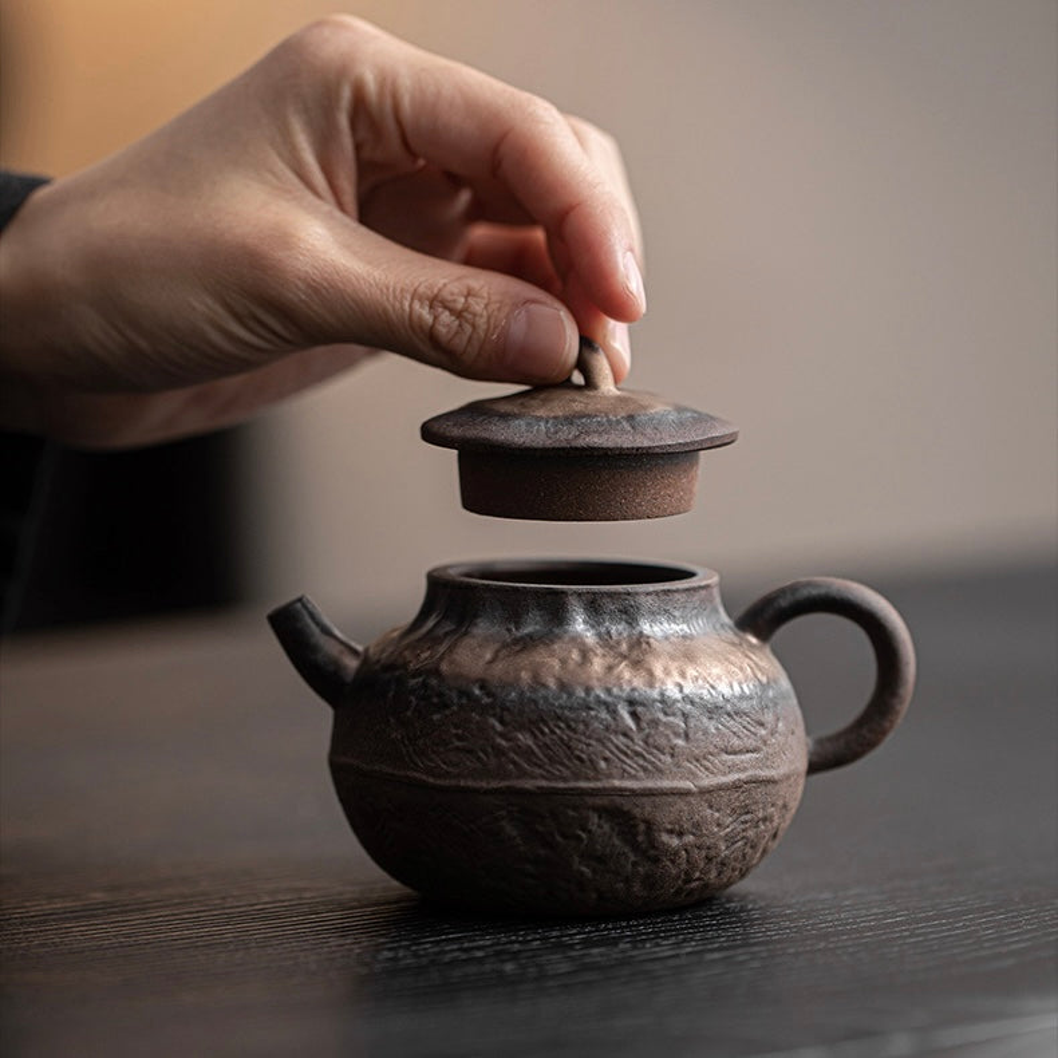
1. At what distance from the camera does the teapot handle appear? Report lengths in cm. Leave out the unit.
57.5
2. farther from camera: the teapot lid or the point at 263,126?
point at 263,126
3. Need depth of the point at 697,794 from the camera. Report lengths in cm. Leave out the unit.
53.5
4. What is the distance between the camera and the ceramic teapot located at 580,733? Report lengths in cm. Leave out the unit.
53.0
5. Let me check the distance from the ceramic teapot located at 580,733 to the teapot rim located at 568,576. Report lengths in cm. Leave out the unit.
7.2
